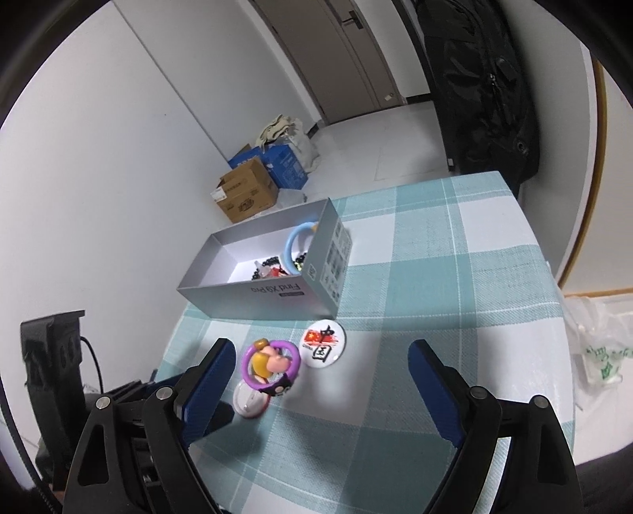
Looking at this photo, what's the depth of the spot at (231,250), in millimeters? Depth: 324 mm.
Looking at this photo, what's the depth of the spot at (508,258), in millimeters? Depth: 161 mm.
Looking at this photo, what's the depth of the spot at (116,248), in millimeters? Depth: 714 mm.
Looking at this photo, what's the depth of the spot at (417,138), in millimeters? Depth: 1266 mm.
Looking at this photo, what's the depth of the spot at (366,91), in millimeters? Depth: 1813 mm.
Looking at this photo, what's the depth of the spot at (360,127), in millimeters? Depth: 1781 mm.
